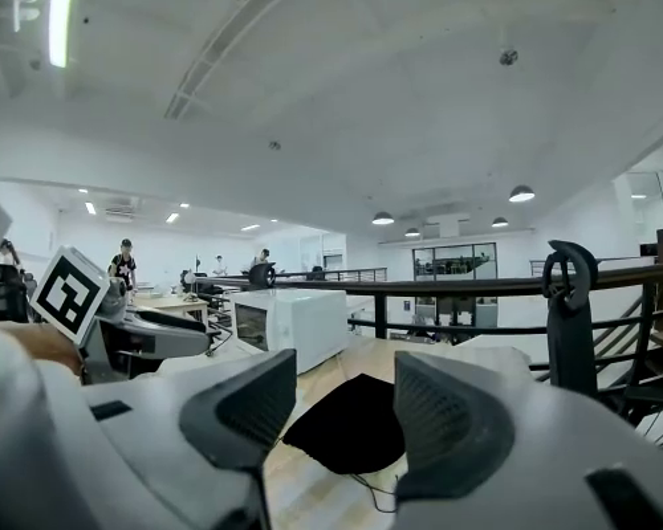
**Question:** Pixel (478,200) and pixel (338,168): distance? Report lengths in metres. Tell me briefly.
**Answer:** The distance is about 3.99m.

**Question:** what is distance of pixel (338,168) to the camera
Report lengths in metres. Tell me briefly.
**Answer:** 3.87m, roughly.

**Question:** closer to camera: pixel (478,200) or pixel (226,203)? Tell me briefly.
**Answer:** Pixel (226,203) is closest.

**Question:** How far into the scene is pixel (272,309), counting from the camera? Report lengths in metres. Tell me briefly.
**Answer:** 0.63m or so.

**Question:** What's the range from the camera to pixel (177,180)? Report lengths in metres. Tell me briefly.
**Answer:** It's 2.37m away.

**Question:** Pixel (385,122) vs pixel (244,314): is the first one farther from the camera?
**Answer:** Yes.

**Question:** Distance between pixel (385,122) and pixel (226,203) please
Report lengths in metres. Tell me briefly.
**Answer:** The distance is about 2.86m.

